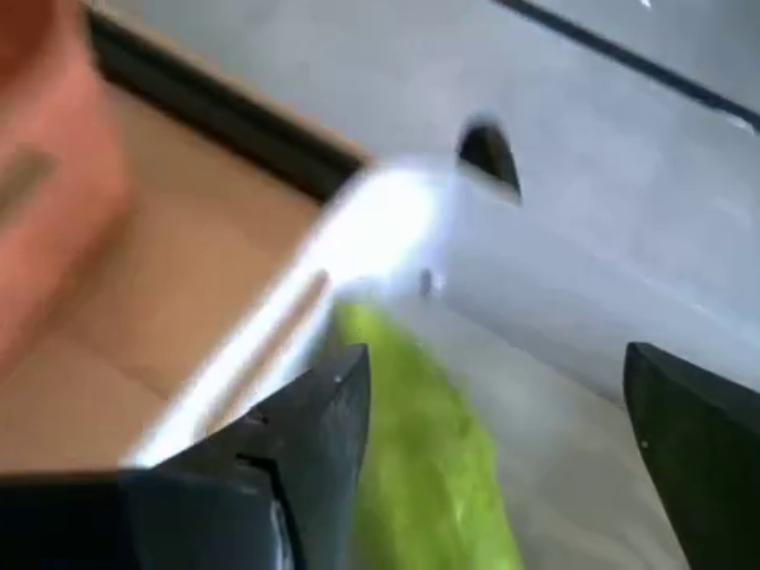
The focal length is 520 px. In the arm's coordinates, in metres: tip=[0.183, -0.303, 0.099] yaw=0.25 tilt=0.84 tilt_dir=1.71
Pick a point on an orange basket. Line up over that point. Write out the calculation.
Orange basket: at (37, 192)
Going straight down, the gripper lands at: (459, 426)
Error right in the picture ≈ -0.132 m
Error up in the picture ≈ 0.062 m
Picture right, in the arm's axes = (cos(yaw), sin(yaw)) = (cos(0.25), sin(0.25)) = (0.969, 0.247)
Picture up, in the arm's axes = (-sin(yaw), cos(yaw)) = (-0.247, 0.969)
Move = error right × picture right + error up × picture up = -0.132 × (0.969, 0.247) + 0.062 × (-0.247, 0.969) = (-0.143, 0.027) m
Goal = tip + move = (0.183, -0.303) + (-0.143, 0.027) = (0.040, -0.276) m
Length of the move = √((-0.143)² + 0.027²) = 0.146 m
Lined up already (within 0.02 m)? 0.146 ≥ 0.02, so no
